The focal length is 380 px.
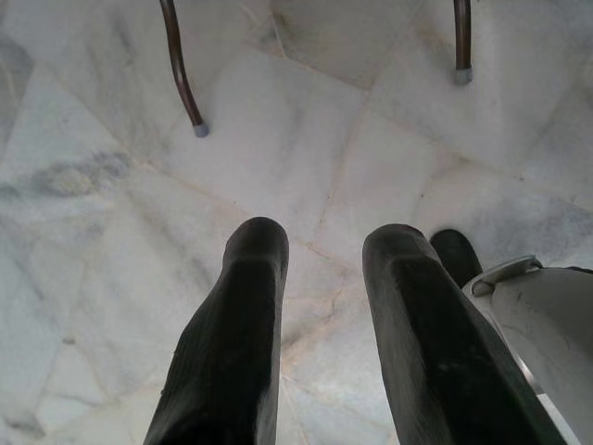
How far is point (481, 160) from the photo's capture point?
58.6cm

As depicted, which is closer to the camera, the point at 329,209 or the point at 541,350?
the point at 541,350

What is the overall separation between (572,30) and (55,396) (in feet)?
3.88

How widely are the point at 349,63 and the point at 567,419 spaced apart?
58.8 cm

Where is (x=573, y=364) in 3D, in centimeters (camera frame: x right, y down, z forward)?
(12.5, 6.4, 16.8)

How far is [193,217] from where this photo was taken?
0.70 meters

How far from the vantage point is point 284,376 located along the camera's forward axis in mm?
672

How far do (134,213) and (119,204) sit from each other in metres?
0.04

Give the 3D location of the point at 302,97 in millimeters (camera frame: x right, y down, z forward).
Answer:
(9, -219, 654)

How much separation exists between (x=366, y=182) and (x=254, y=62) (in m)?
0.30

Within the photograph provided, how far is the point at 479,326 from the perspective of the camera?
0.06 m

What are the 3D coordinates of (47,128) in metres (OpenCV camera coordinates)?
(-0.528, -0.201, 0.789)

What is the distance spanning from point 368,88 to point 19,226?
784 mm

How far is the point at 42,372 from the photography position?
81.6 centimetres

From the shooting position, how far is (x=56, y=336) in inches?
31.55

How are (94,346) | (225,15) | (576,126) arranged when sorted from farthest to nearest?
(94,346), (225,15), (576,126)

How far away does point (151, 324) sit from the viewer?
0.74m

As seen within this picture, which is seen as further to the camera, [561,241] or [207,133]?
[207,133]

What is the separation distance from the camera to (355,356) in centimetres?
64.1

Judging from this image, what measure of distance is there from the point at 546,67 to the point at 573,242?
272mm

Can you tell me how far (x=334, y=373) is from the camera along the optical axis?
0.65 meters

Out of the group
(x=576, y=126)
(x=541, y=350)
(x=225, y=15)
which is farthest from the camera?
(x=225, y=15)

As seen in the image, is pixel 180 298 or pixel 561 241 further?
pixel 180 298
